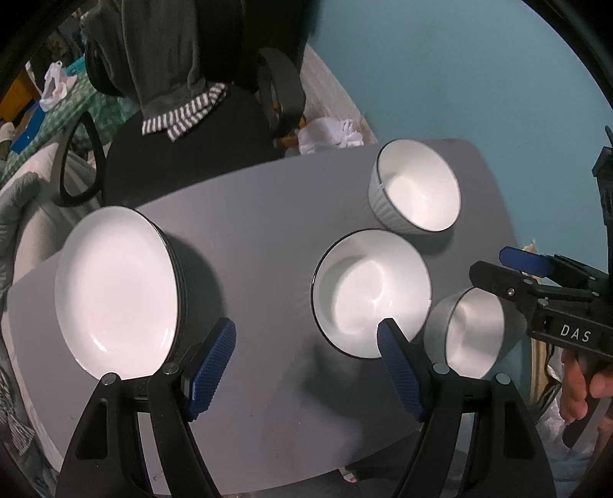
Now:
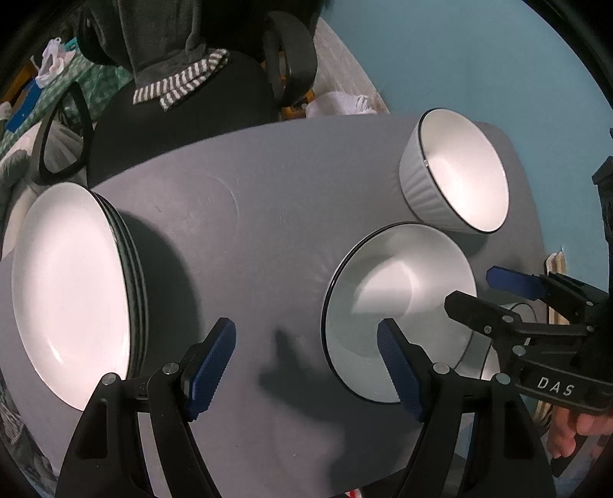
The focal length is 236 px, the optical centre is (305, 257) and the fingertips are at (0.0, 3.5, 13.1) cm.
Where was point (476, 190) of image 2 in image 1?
[433, 199]
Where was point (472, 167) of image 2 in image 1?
[430, 182]
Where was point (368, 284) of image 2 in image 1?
[348, 278]
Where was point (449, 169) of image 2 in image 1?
[412, 185]
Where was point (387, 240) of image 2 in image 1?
[356, 243]
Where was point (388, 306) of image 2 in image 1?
[365, 294]
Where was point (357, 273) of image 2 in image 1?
[338, 270]
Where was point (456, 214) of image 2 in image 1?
[407, 221]
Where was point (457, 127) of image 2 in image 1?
[415, 152]
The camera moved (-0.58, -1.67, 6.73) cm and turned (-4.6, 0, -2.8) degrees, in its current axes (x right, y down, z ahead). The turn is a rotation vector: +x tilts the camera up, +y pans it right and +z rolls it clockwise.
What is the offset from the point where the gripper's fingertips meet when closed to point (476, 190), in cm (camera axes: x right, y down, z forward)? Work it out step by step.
In image 1: (433, 199)
Lens distortion: too large to triangulate
Estimated depth ≈ 18.4 cm
Right of the camera ≈ 17.2 cm
Down from the camera ≈ -6.8 cm
Offset = (right, down, depth) - fingertips = (17.2, -6.8, 18.4) - (0.0, 3.5, 13.1) = (17.2, -10.3, 5.3) cm
Would closing now pinch that exact spot? no
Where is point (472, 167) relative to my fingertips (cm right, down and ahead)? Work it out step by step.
In image 1: (430, 182)
Lens distortion: too large to triangulate
Estimated depth ≈ 18.2 cm
Right of the camera ≈ 16.9 cm
Down from the camera ≈ -9.1 cm
Offset = (right, down, depth) - fingertips = (16.9, -9.1, 18.2) - (0.0, 3.5, 13.1) = (16.9, -12.6, 5.1) cm
Would closing now pinch that exact spot? no
